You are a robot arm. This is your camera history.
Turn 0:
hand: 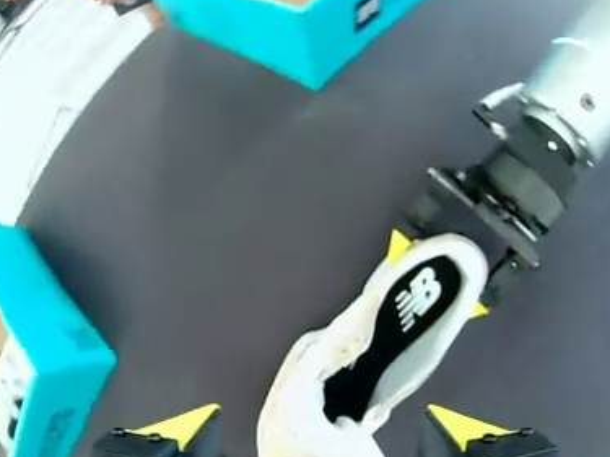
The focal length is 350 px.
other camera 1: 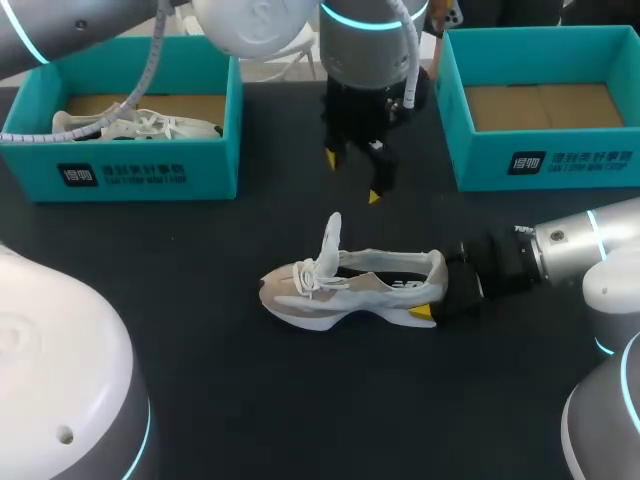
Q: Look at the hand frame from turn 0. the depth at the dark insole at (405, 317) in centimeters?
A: 30.6 centimeters, roughly.
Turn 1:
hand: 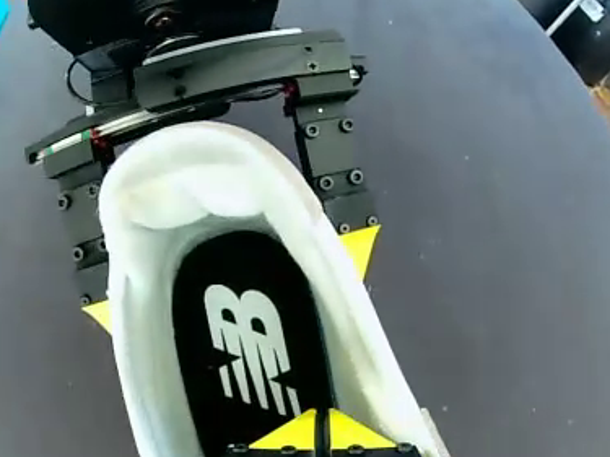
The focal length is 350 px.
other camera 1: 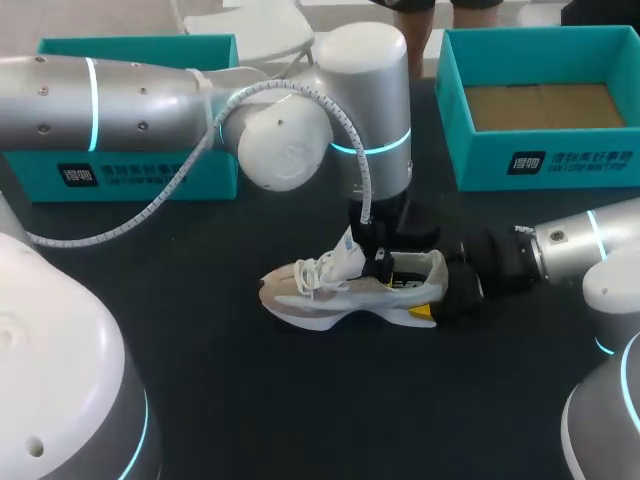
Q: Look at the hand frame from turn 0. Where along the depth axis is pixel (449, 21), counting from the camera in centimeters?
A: 41.0 centimeters.
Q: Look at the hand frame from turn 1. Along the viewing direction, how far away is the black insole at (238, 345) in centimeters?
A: Somewhere near 12.2 centimeters.
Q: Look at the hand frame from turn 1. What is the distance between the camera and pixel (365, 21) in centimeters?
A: Roughly 25.2 centimeters from the viewpoint.
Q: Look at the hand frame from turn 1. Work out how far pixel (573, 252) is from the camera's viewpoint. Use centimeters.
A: The depth is 20.1 centimeters.
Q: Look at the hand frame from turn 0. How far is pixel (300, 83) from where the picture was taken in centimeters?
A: That's 40.8 centimeters.
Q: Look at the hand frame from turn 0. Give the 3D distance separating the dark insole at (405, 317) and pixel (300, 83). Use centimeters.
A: Just about 30.3 centimeters.
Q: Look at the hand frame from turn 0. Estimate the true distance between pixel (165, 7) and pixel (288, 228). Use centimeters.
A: My estimate is 39.7 centimeters.
